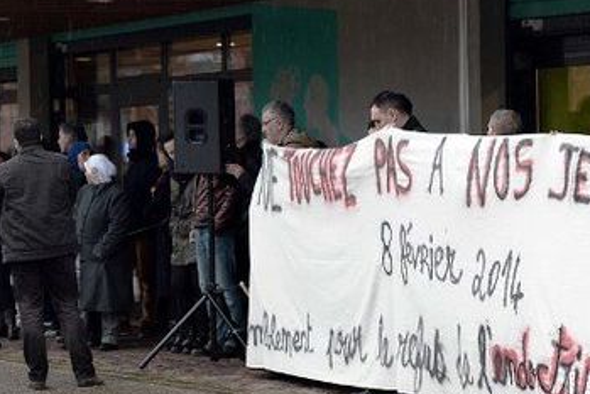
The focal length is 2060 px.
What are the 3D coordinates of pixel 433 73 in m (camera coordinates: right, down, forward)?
(1.13, -1.01, 16.86)

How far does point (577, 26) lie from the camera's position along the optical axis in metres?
15.6

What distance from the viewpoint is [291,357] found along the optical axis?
543 inches

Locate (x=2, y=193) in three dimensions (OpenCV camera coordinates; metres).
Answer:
(-1.99, -0.02, 13.99)

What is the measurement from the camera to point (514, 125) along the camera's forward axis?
12802 mm

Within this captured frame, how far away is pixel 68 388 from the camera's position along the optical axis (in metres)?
14.0

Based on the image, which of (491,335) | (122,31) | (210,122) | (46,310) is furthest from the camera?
(122,31)

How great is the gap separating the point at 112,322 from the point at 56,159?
2.96m

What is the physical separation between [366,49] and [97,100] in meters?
5.78

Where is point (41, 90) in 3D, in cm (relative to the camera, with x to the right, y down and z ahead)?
(-288, -121, 2332)

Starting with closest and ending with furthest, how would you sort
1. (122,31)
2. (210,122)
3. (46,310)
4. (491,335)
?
1. (491,335)
2. (210,122)
3. (46,310)
4. (122,31)

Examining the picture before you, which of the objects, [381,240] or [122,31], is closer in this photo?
[381,240]

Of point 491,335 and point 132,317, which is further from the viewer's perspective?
point 132,317

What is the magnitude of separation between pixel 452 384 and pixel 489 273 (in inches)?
29.3

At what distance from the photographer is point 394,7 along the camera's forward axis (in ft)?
57.0

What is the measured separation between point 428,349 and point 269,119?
329 cm

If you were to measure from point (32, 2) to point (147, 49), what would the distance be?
8.96 ft

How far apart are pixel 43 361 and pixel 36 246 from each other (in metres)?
0.78

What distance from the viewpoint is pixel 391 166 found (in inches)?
498

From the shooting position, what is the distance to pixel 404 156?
40.9 ft

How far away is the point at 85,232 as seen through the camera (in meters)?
16.9

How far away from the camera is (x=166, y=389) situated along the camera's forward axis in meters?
13.7

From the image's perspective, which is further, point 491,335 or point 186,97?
point 186,97
